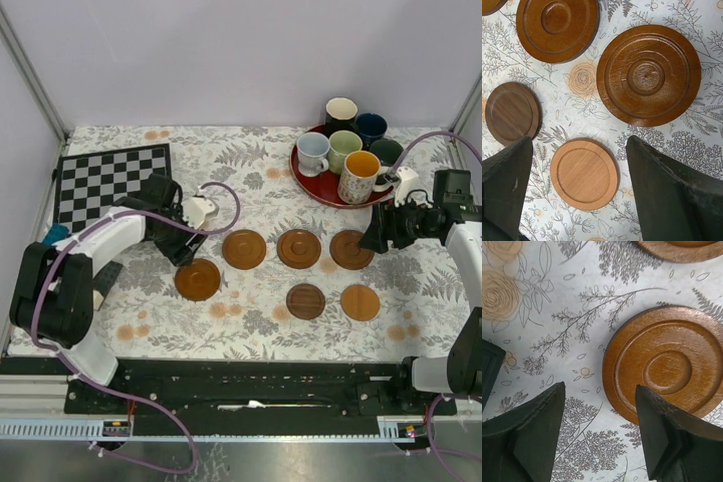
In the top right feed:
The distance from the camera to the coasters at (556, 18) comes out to 29.2 centimetres.
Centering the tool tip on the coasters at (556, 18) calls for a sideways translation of 2.8 centimetres to the left.
